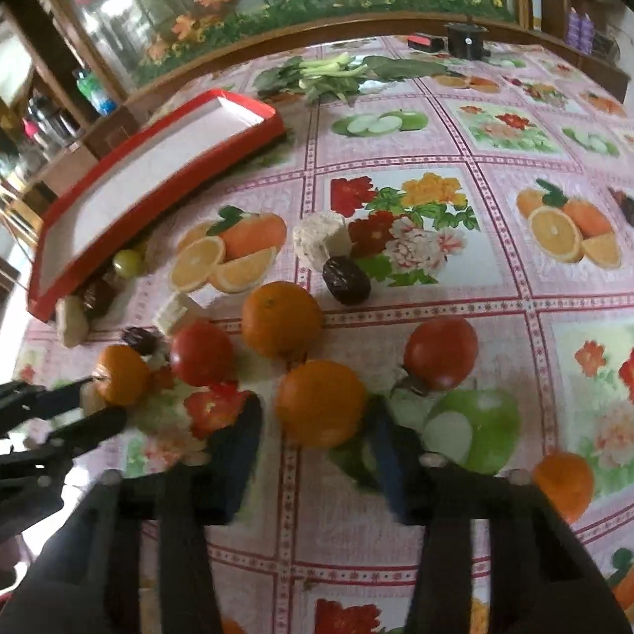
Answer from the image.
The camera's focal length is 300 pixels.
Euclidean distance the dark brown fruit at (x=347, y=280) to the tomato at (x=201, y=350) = 75 mm
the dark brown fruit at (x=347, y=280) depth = 138 mm
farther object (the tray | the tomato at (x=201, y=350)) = the tray
